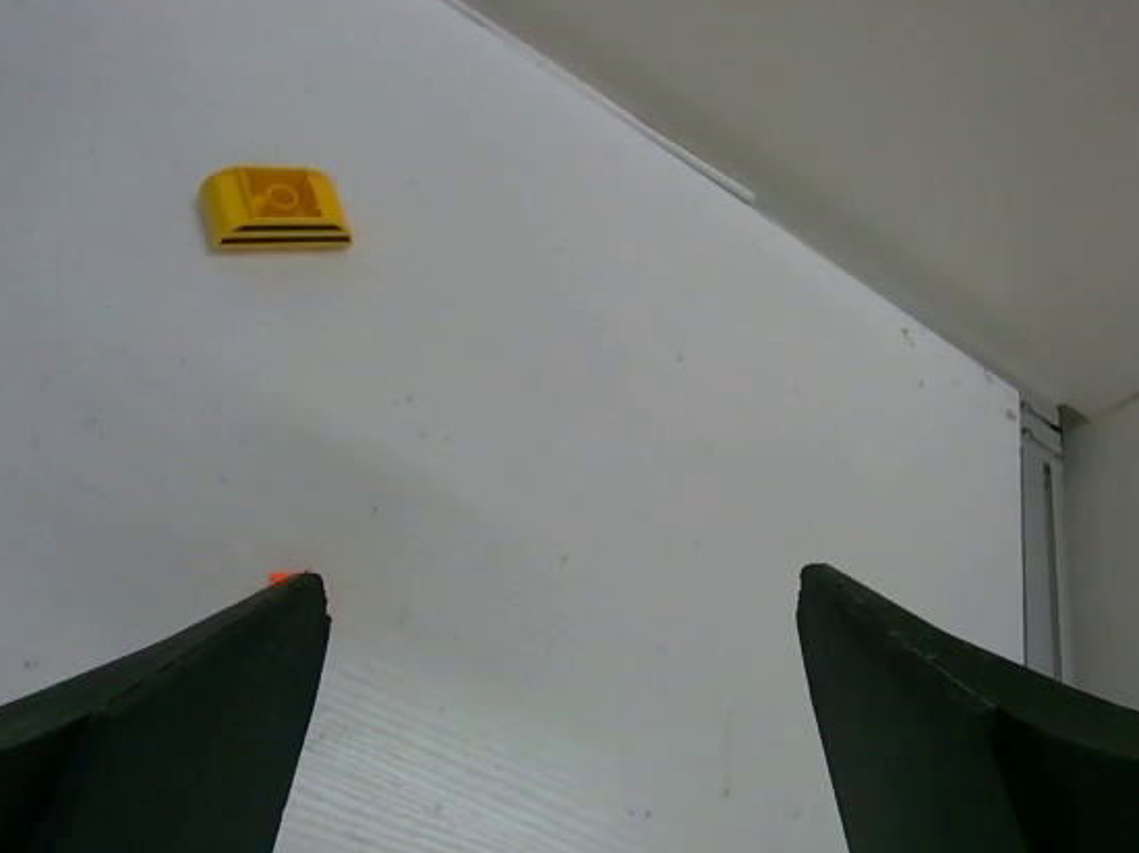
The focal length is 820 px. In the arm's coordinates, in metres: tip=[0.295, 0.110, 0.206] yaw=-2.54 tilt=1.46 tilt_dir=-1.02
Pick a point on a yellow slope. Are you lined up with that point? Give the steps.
Yellow slope: at (276, 208)
Where the gripper would land if lowered straight down: (358, 792)
Gap right in the picture: about -0.078 m
Gap up in the picture: about 0.238 m
Picture right, in the arm's axes = (cos(yaw), sin(yaw)) = (cos(-2.54), sin(-2.54)) = (-0.824, -0.566)
Picture up, in the arm's axes = (-sin(yaw), cos(yaw)) = (0.566, -0.824)
Move = gap right * picture right + gap up * picture up = -0.078 * (-0.824, -0.566) + 0.238 * (0.566, -0.824) = (0.199, -0.152) m
Goal = tip + move = (0.295, 0.110) + (0.199, -0.152) = (0.494, -0.042) m
Length of the move = sqrt(0.199^2 + (-0.152)^2) = 0.250 m
Lined up (within 0.02 m)? 0.250 >= 0.02, so no
